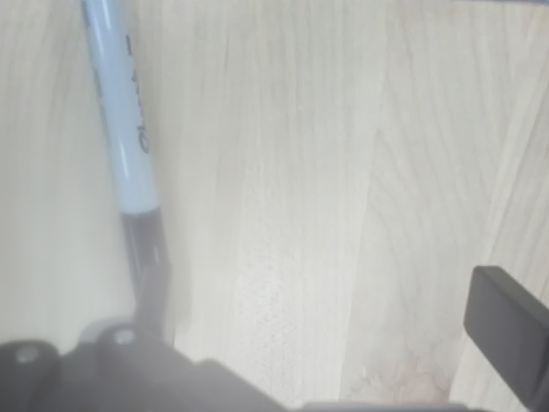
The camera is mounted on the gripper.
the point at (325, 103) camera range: 7.0 inches.
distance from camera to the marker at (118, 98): 6.3 inches.
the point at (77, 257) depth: 7.2 inches.
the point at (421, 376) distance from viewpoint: 8.4 inches.
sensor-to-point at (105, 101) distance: 6.3 inches.
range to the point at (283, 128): 7.1 inches.
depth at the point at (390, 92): 7.1 inches.
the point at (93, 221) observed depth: 7.1 inches.
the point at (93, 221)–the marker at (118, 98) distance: 1.7 inches.
